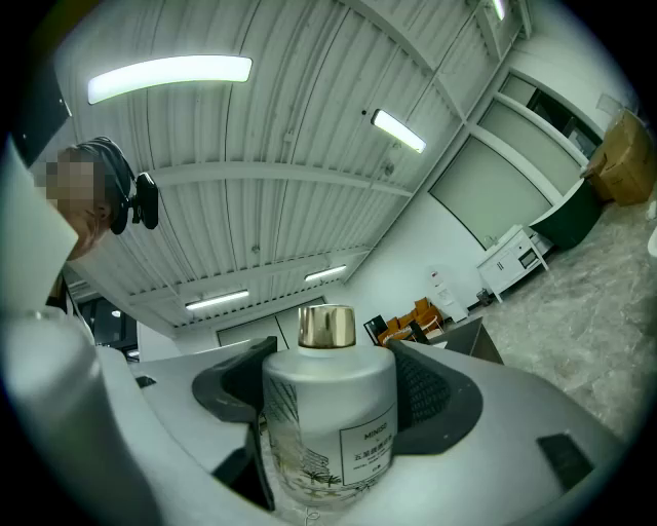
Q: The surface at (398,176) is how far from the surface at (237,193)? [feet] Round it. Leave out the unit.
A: 9
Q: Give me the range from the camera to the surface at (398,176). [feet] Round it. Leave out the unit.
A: 9
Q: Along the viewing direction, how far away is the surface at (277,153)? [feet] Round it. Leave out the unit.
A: 5
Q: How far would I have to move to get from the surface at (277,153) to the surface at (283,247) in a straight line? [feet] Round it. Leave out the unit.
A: 6
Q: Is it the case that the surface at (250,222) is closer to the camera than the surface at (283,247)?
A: Yes
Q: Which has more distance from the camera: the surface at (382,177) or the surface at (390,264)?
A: surface at (390,264)
